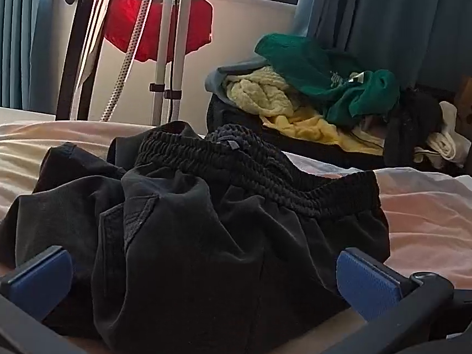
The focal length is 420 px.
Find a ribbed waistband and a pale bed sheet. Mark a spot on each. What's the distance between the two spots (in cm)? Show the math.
Ribbed waistband: at (232, 154), depth ≈ 49.9 cm
Pale bed sheet: at (471, 232), depth ≈ 66.1 cm
Offset across the image ≈ 48.9 cm
Depth offset = 66.1 - 49.9 = 16.2 cm
Distance = sqrt(offset across the image^2 + depth offset^2) = sqrt(48.9^2 + 16.2^2) = 51.5 cm
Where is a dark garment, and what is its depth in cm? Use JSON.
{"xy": [205, 252], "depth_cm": 37.7}
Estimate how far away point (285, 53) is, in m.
1.665
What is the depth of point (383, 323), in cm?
7.5
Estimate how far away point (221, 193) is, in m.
0.472
